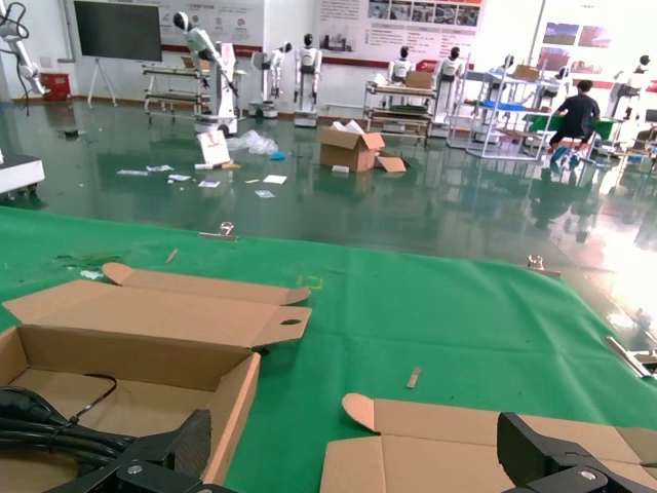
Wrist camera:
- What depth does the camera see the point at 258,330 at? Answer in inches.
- 17.5 in.
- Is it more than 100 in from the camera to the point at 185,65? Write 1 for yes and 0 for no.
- 1
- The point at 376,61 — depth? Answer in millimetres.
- 5774 mm.
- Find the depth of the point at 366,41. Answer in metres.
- 5.738 m.
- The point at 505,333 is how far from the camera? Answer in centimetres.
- 53.7 cm.
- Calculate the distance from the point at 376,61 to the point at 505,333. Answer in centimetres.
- 596.5 cm.
